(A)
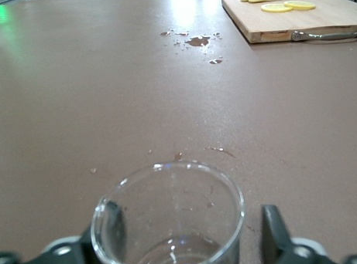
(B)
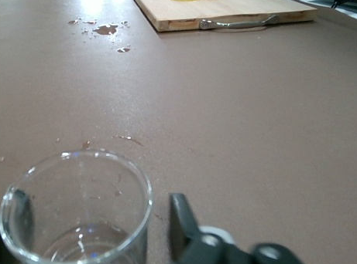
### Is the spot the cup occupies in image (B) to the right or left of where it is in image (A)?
left

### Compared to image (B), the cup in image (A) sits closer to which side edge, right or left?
right

